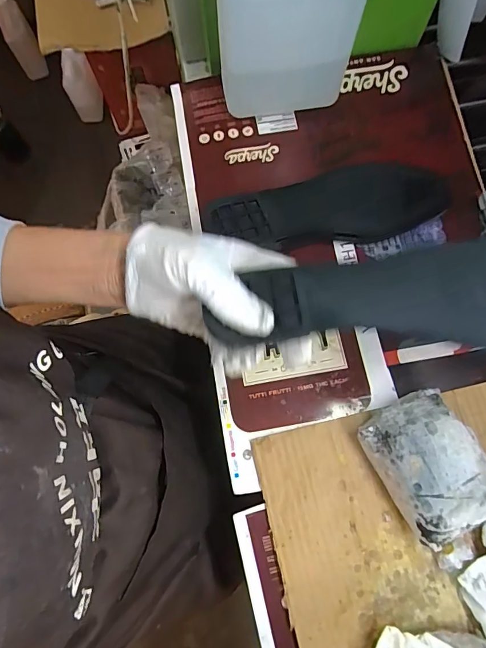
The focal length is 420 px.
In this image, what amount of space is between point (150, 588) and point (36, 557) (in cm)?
24.0

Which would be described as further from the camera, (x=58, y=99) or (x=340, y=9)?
(x=58, y=99)

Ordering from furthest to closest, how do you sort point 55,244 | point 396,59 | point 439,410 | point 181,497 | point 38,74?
point 38,74 → point 396,59 → point 181,497 → point 439,410 → point 55,244

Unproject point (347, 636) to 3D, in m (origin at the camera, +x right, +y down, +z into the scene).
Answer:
(0.089, 0.268, 0.352)

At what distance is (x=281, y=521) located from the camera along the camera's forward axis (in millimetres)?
372

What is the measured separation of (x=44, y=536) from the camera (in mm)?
200

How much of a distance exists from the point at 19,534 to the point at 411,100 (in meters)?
0.566

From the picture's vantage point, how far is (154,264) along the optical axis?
0.266 m

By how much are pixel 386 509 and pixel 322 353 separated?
15.4 cm

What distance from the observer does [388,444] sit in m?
0.339

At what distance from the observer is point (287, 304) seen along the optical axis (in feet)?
0.865

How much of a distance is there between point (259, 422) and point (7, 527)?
0.823 ft

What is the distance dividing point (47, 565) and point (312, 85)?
0.469 meters

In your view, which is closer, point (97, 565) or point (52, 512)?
point (52, 512)

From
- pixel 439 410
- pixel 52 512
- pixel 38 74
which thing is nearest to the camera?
pixel 52 512

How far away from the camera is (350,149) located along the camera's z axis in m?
0.481

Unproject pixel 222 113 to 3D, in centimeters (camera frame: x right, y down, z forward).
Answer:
(-2.3, -24.8, 49.7)

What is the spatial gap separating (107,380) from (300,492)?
0.678 feet

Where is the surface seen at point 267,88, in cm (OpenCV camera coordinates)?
(2.6, -24.6, 44.0)

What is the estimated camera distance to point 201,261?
0.843ft

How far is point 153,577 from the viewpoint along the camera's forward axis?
382 mm

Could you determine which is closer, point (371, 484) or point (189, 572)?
point (371, 484)

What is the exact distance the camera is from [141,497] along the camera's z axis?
0.352m
